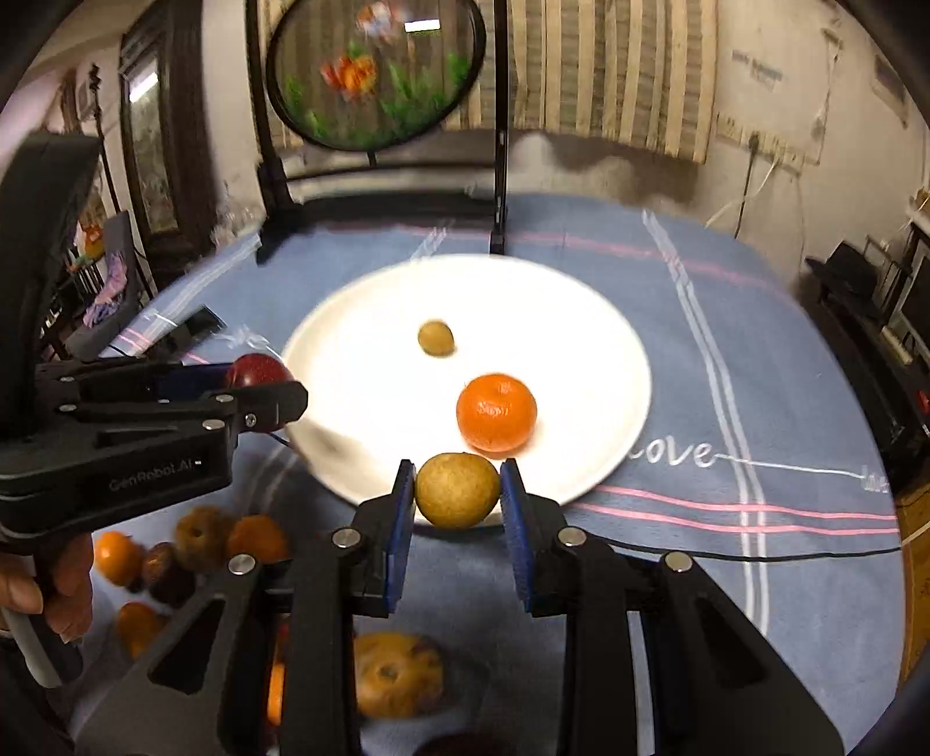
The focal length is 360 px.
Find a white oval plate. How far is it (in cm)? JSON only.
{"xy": [382, 400], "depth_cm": 24.5}
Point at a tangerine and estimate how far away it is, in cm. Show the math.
Position in the image: (495, 410)
Endpoints: (456, 413), (536, 413)
Size in pixels = 536 − 456 = 80 px
Real size ≈ 4.4 cm
Depth = focal length × real size ÷ size in pixels = 360 × 4.4 ÷ 80 = 19.8 cm
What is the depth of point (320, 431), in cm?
21.5
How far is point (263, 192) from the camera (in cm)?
41.6
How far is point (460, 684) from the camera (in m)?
0.121
